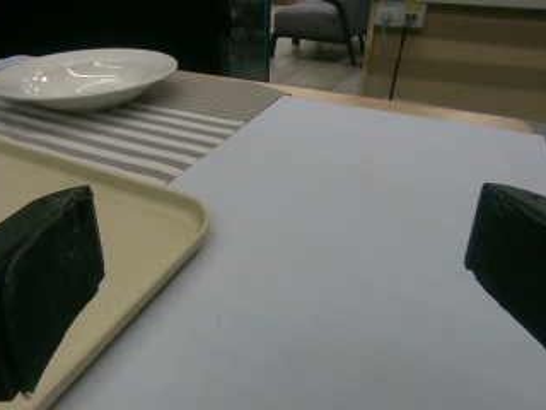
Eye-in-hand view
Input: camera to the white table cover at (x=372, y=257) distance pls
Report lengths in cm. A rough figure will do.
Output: around 23 centimetres
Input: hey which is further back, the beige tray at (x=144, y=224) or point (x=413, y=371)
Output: the beige tray at (x=144, y=224)
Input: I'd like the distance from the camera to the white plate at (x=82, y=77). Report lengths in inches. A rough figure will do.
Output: around 19 inches
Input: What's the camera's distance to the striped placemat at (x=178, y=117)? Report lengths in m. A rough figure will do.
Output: around 0.41 metres
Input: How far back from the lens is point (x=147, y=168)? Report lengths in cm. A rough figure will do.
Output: around 32 centimetres
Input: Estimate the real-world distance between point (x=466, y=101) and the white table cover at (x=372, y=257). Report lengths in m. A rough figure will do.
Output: around 1.39 metres
